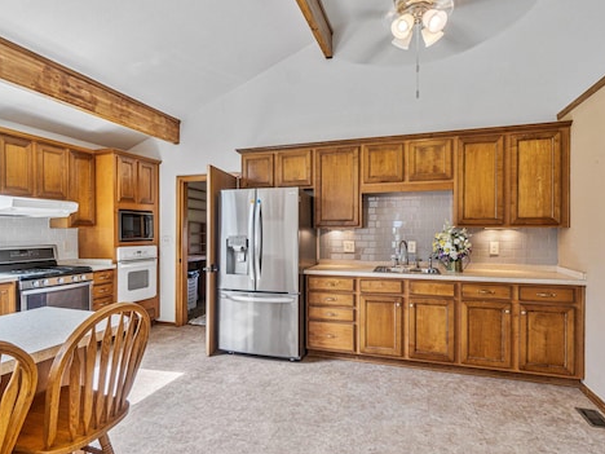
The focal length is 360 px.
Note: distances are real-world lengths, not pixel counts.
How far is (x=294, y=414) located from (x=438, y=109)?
3344 millimetres

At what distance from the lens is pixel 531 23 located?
144 inches

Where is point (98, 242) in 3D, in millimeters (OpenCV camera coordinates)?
(-2558, 196, 4428)

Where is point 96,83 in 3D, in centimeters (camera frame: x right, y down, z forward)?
(-214, -148, 364)

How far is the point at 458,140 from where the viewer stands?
3565 mm

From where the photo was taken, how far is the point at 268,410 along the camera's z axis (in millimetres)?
2661

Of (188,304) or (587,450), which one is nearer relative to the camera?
(587,450)

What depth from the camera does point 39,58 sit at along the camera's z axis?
301 cm

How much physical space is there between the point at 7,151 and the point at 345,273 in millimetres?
3619

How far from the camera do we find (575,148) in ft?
10.6

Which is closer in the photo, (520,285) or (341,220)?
(520,285)

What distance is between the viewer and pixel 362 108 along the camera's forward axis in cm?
424

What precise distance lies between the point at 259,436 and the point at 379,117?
3.40 m

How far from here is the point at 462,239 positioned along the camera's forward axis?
3.60 metres

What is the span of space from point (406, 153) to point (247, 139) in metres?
2.03

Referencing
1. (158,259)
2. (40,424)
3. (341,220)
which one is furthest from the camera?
(158,259)

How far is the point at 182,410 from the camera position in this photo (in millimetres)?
2643

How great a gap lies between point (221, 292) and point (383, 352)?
5.71ft

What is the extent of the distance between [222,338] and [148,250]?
1.80 m

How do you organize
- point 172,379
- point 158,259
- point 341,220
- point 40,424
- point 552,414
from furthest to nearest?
point 158,259 > point 341,220 > point 172,379 > point 552,414 > point 40,424

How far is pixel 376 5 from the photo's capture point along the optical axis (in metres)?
3.84

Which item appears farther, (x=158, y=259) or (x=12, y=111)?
(x=158, y=259)

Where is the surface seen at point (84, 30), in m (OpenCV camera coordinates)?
(-1.79, -1.61, 2.88)
